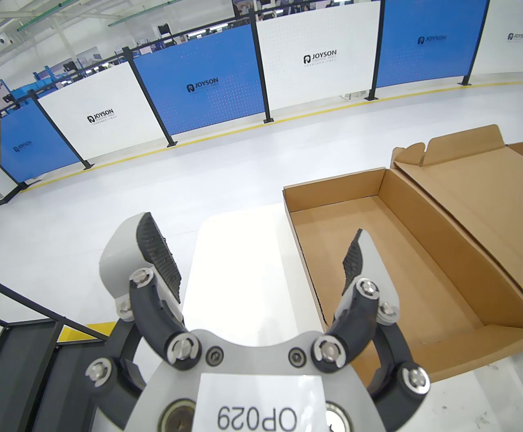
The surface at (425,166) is 0.060 metres above the table.
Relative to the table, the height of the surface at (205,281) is 0.000 metres.
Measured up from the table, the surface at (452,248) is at 0.046 metres.
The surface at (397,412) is 0.217 metres above the table.
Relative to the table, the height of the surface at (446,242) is 0.046 metres.
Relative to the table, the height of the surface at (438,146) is 0.091 metres.
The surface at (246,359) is 0.230 metres above the table.
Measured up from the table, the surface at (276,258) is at 0.000 metres.
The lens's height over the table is 0.303 metres.
